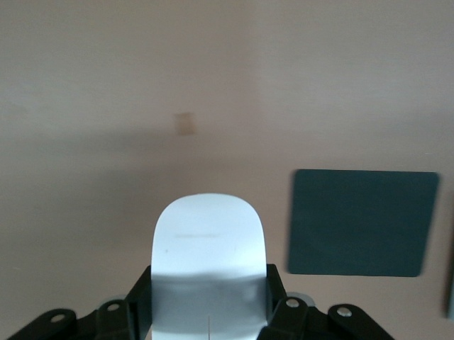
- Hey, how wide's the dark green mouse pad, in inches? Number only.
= 7.8
